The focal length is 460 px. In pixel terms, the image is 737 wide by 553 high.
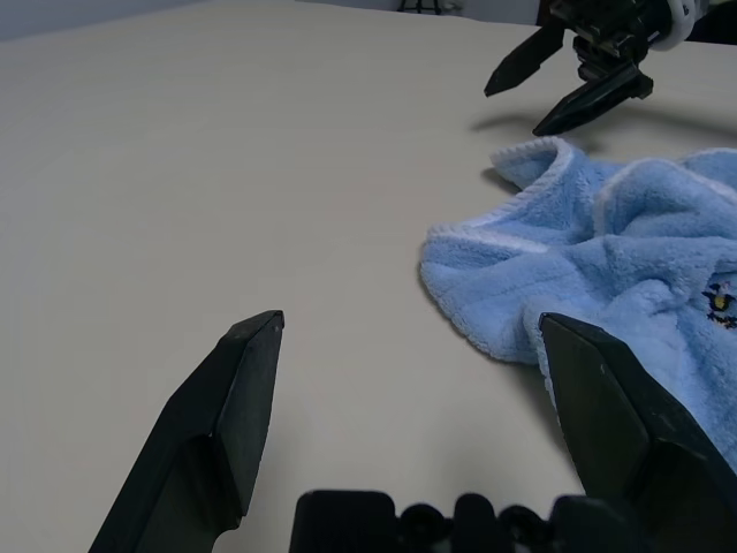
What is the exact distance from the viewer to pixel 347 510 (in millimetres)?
61

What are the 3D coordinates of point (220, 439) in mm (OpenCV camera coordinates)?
(-25, 27, 77)

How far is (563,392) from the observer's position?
10.5 cm

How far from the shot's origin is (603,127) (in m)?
0.397

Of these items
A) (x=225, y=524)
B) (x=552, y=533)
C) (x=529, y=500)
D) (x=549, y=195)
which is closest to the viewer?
(x=552, y=533)

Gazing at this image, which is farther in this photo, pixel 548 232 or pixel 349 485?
pixel 548 232

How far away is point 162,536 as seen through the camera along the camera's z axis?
0.211 ft

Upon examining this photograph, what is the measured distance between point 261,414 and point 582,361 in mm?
71

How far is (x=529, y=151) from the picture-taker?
295 millimetres

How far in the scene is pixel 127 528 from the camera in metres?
0.060

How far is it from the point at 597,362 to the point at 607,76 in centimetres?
29.4

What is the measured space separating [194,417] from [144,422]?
13.9 cm

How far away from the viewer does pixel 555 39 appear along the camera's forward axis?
0.357 m

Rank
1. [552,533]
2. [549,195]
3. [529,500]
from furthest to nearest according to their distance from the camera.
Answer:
[549,195], [529,500], [552,533]

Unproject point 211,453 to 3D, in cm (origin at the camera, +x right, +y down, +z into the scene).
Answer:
(-2.7, 2.9, 7.6)

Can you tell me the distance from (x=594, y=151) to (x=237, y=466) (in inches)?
14.74

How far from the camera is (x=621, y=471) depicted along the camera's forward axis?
0.263 ft

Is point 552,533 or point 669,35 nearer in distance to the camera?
point 552,533

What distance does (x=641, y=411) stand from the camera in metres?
0.078

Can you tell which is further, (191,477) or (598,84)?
(598,84)

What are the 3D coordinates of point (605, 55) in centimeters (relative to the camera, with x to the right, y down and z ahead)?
(16.7, -16.0, 32.1)

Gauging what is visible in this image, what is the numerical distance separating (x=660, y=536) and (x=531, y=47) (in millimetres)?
373

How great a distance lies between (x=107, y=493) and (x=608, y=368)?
0.593 feet
